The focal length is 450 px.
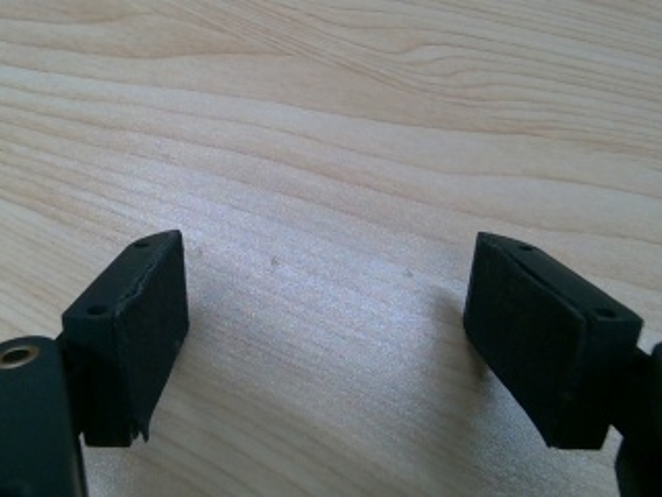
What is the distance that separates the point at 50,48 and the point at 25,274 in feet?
0.281

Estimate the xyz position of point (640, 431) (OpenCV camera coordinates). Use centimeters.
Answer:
(4.2, 2.5, 6.6)

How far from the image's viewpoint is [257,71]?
0.473ft

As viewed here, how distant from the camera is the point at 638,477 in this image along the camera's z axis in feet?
0.212

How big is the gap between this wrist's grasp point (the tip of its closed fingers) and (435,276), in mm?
27

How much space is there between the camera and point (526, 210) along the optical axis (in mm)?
126

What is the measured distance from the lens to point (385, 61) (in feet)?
0.495

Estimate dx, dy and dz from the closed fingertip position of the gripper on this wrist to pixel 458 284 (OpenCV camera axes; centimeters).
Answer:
(3.2, 0.2, 0.0)

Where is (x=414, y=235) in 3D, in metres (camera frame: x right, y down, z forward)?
(0.021, -0.003, 0.119)

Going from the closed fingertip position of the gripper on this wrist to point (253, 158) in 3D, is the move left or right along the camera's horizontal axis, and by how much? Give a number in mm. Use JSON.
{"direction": "left", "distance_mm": 21}

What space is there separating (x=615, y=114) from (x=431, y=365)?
0.103 m

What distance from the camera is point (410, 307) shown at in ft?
0.357

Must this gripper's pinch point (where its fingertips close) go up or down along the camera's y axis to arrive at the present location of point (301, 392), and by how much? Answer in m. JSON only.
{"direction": "down", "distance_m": 0.025}

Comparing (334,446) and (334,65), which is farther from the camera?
(334,65)

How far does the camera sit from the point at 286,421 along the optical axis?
94 millimetres

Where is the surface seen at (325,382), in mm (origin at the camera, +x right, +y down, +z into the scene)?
(-1, 29, 99)

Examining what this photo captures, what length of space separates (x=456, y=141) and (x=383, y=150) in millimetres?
22

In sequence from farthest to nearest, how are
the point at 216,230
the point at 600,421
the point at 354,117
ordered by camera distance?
the point at 354,117, the point at 216,230, the point at 600,421

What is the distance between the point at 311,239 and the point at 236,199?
2.3 centimetres

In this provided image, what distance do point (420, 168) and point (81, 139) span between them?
99mm

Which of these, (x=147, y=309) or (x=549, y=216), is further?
(x=549, y=216)

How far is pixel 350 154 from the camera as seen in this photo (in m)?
0.130

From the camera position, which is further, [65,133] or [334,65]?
[334,65]

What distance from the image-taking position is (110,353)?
0.201 ft

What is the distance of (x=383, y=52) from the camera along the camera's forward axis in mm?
153

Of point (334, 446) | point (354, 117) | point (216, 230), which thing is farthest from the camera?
point (354, 117)
